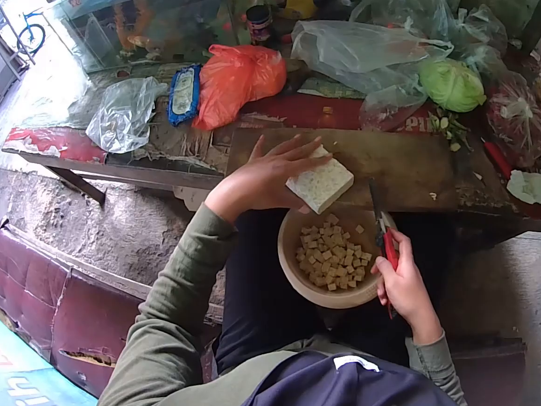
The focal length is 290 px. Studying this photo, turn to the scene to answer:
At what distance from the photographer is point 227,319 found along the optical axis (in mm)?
529

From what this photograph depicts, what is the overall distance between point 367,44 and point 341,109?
153mm

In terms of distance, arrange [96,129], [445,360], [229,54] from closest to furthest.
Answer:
[445,360]
[229,54]
[96,129]

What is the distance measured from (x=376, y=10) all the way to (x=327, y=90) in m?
0.317

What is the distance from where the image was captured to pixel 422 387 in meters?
0.212

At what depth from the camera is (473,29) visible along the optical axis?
450 millimetres

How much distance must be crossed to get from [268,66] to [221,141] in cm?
17.9

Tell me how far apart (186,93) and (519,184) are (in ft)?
2.444

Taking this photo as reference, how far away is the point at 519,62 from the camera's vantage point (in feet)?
1.822

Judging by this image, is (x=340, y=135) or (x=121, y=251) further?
(x=121, y=251)

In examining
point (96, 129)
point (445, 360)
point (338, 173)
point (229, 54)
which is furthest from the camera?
point (96, 129)

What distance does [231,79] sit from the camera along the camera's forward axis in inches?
20.44

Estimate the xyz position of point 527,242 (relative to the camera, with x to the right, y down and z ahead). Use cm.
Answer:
(124.2, 21.1, 96.4)

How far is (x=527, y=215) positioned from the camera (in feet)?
1.411

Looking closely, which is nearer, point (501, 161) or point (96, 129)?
point (501, 161)

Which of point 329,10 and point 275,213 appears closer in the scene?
point 275,213

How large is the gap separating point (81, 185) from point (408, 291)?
55.59 inches

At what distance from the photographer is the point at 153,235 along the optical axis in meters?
1.270

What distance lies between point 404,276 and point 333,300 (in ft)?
0.496

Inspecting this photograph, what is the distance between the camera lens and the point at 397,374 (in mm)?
243

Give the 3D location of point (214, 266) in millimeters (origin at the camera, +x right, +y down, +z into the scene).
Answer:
(-79, 87, 386)

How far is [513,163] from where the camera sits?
43.7cm

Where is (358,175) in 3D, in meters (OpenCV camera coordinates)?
(0.153, -0.048, 0.481)
